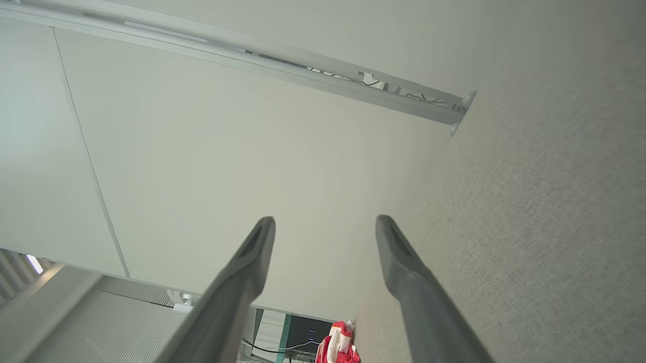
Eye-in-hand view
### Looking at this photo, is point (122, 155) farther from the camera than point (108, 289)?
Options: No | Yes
No

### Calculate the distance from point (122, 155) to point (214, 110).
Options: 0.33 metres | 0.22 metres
0.33 metres

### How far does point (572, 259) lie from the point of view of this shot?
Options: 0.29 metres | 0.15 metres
0.15 metres

